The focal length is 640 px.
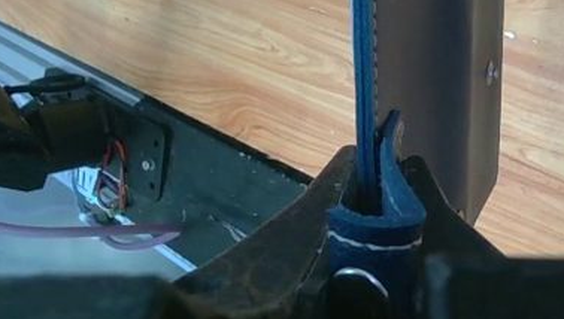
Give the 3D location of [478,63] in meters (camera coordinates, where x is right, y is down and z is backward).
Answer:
(0.059, -0.029, -0.185)

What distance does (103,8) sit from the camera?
620 millimetres

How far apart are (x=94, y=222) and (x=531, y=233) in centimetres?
46.3

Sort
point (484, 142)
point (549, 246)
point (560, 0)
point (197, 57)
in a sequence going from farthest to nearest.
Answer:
point (197, 57) > point (549, 246) > point (560, 0) > point (484, 142)

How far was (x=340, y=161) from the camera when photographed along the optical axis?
0.141 m

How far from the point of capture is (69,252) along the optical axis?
2.434 feet

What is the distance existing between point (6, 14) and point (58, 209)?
0.729 feet

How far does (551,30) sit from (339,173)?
0.792 feet

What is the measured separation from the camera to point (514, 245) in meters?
0.364

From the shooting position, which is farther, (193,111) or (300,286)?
(193,111)

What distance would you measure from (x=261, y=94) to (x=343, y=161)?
1.161 feet

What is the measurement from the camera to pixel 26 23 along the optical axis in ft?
2.385

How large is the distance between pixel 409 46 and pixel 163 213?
0.483 metres

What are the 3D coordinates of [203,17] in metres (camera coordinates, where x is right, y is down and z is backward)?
(-0.061, -0.114, -0.522)

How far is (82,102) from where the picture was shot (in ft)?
2.041

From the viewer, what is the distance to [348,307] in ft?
0.321

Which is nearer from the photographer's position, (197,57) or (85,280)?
(85,280)

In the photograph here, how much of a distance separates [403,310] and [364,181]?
37 mm

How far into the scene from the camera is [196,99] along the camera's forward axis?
0.547m

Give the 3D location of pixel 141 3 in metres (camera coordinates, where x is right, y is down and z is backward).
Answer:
(-0.120, -0.136, -0.576)

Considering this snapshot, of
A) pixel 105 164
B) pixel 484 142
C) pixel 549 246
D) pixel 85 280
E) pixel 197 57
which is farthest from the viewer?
pixel 105 164

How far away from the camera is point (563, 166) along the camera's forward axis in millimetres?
332
